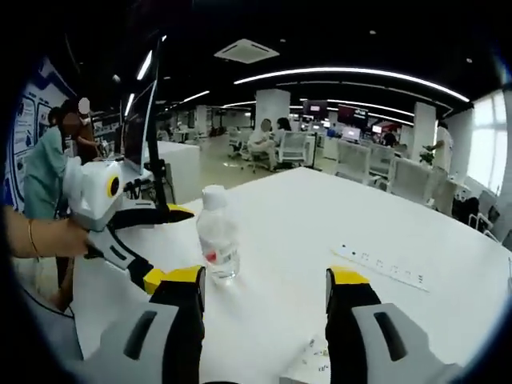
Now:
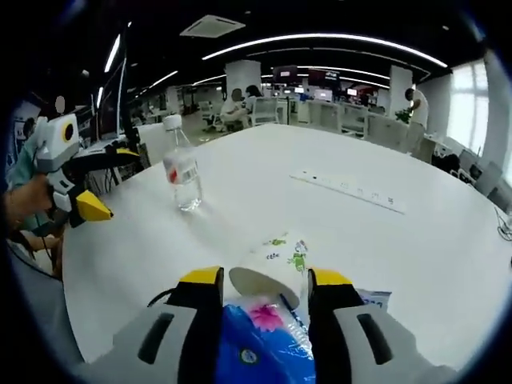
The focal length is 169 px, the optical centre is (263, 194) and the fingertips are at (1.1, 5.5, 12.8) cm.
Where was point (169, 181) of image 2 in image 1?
[205, 258]
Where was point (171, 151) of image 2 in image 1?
[213, 237]
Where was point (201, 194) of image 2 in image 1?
[238, 268]
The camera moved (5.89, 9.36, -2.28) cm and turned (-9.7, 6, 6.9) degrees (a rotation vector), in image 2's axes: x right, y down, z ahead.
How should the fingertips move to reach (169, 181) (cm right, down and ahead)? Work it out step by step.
Match in image 1: (205, 258)
Lens distortion: too large to triangulate
Depth by eye ≈ 26.8 cm
Right of the camera ≈ -16.9 cm
Down from the camera ≈ -2.5 cm
From the fingertips = (right, down, depth) - fingertips = (-16.9, -2.5, 26.8) - (1.1, 5.5, 12.8) = (-18.0, -8.0, 14.0) cm
Between the fingers? no
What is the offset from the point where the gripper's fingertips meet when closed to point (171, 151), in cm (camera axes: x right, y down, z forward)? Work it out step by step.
Match in image 1: (213, 237)
Lens distortion: too large to triangulate
Depth by eye ≈ 23.5 cm
Right of the camera ≈ -14.7 cm
Down from the camera ≈ -6.9 cm
From the fingertips = (right, down, depth) - fingertips = (-14.7, -6.9, 23.5) - (1.1, 5.5, 12.8) = (-15.8, -12.4, 10.7) cm
Between the fingers? no
